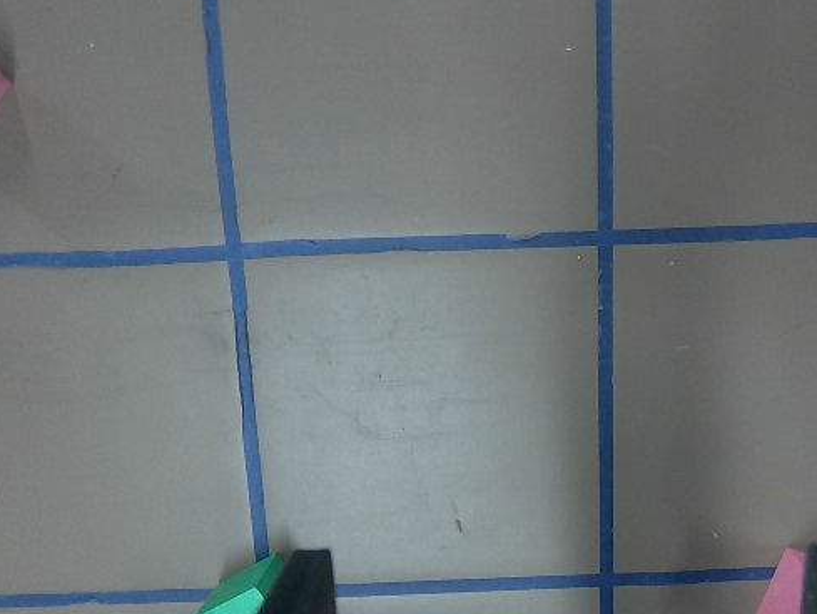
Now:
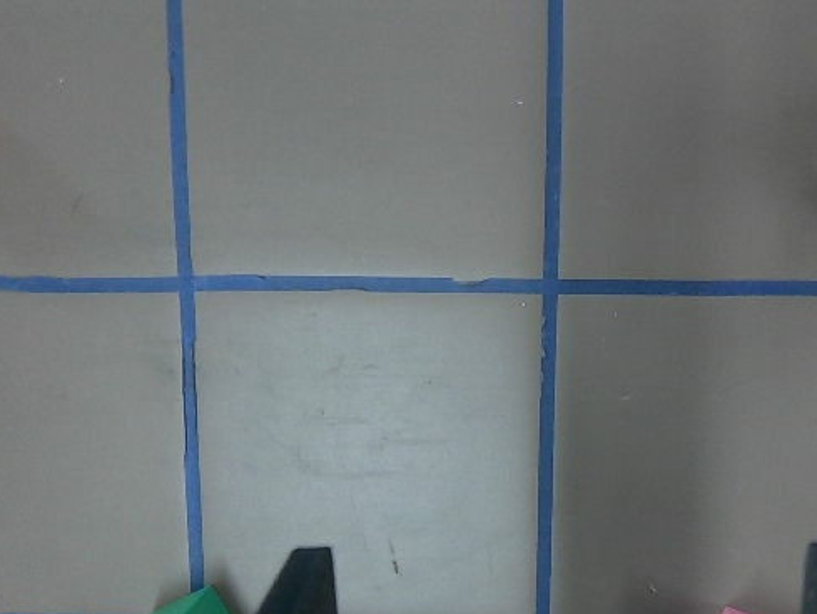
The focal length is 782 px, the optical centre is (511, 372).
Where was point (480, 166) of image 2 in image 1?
[530, 117]
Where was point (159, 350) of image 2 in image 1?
[210, 321]
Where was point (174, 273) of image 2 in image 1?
[221, 242]
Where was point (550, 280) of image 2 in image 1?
[605, 231]
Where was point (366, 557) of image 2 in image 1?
[430, 518]
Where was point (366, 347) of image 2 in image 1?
[421, 308]
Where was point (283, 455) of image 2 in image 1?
[341, 421]
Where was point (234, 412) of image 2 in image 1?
[290, 380]
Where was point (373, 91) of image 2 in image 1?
[417, 43]
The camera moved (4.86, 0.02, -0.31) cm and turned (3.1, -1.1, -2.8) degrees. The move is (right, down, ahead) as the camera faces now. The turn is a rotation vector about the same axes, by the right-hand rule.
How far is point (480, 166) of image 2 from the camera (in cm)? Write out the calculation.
Match in image 1: (530, 117)
Lens distortion: small
Without the rotation = (530, 117) rotated by (-3.1, 1.1, 2.8) degrees = (556, 164)
Shift in x = 556 - 480 = 76 px
Pixels from centre = 556 - 511 = 45 px
Depth = (focal length · move right - pixels from centre · move ahead) / shift = (782 · 4.86 - 45 · (-0.31)) / 76 = (3800.52 - (-13.95)) / 76 = 3814.47 / 76 = 50.2 cm
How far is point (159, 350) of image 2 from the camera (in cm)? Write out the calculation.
Match in image 1: (210, 321)
Lens distortion: small
Without the rotation = (210, 321) rotated by (-3.1, 1.1, 2.8) degrees = (230, 349)
Shift in x = 230 - 159 = 71 px
Pixels from centre = 230 - 511 = -281 px
Depth = (focal length · move right - pixels from centre · move ahead) / shift = (782 · 4.86 - (-281) · (-0.31)) / 71 = (3800.52 - 87.11) / 71 = 3713.41 / 71 = 52.3 cm
